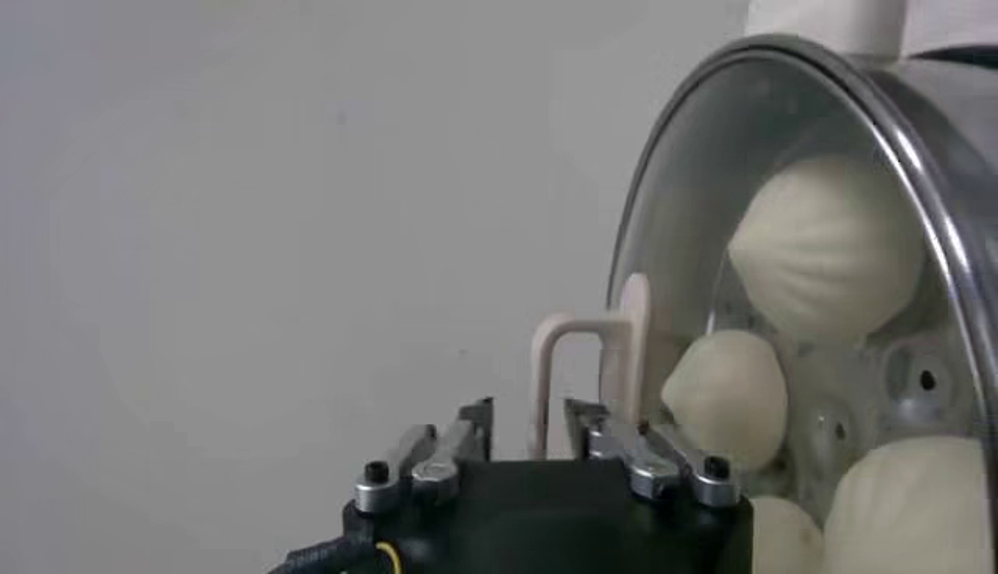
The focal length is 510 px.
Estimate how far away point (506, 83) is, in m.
0.506
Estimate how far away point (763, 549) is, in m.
0.221
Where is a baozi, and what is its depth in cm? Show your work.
Position in the image: (827, 251)
Endpoints: (787, 168), (870, 333)
Apparent size = sqrt((870 - 787)^2 + (333 - 168)^2) = 185 px
Real size: about 7.2 cm
Depth = focal length * real size / apparent size = 510 * 7.2 / 185 = 19.8 cm
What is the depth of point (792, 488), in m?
0.249
